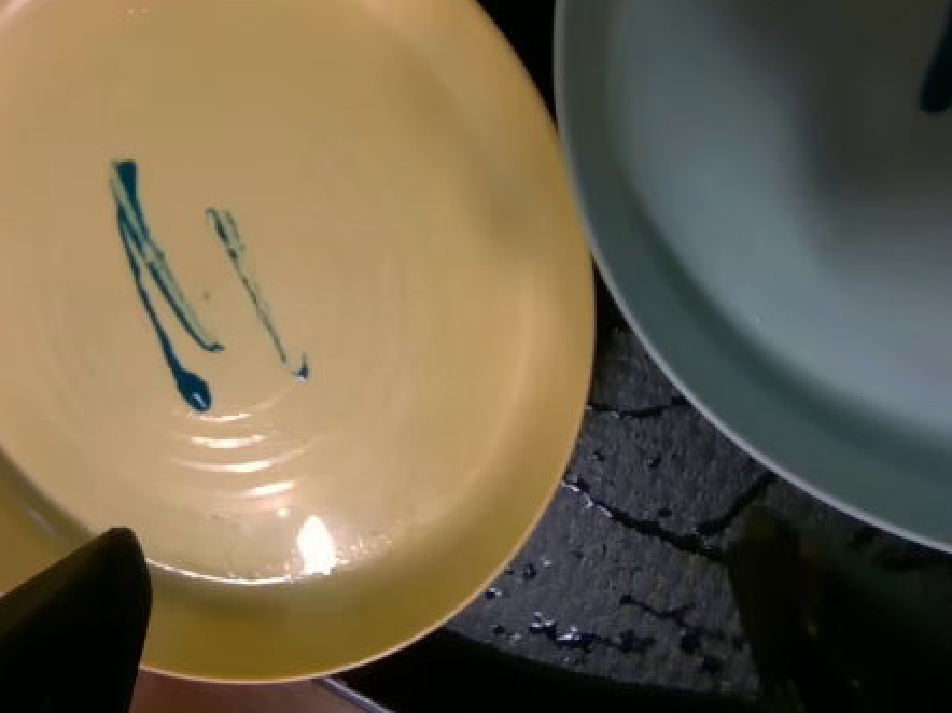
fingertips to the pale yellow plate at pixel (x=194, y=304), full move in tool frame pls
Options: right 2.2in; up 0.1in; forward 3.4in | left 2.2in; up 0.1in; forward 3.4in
left 2.2in; up 0.1in; forward 3.4in
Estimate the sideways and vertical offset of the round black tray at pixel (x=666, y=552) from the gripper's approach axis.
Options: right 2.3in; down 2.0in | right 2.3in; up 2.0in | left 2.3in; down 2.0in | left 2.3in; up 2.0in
right 2.3in; down 2.0in
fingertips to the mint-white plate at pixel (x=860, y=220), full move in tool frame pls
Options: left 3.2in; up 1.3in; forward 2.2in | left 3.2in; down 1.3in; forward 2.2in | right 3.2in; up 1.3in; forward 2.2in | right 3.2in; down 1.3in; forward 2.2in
right 3.2in; up 1.3in; forward 2.2in
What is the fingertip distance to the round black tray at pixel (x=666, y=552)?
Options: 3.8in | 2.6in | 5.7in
3.8in
